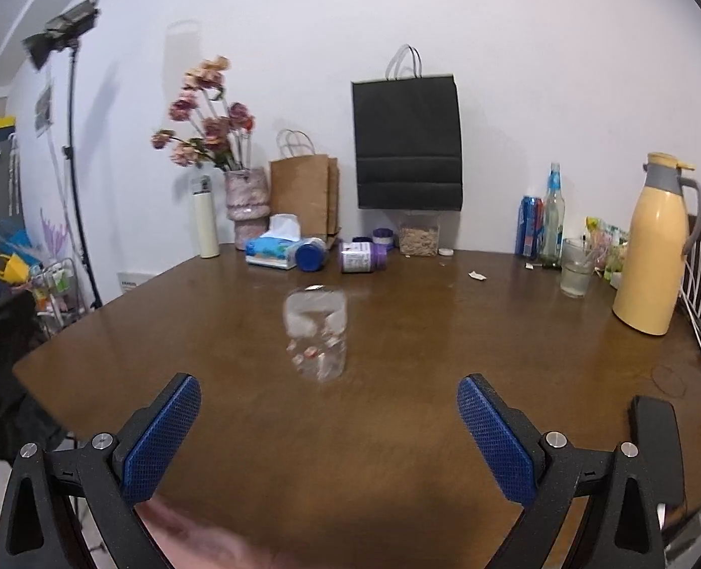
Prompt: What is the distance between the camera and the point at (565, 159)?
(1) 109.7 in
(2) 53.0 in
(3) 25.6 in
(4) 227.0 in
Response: (3)

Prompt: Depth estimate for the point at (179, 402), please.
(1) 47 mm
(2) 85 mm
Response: (2)

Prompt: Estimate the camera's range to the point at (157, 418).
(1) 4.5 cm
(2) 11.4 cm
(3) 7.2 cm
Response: (3)

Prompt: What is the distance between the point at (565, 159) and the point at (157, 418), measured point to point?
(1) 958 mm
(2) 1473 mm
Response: (1)

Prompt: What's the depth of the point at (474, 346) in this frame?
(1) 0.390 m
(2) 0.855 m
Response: (1)

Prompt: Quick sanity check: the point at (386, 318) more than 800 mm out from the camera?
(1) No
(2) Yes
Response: (1)

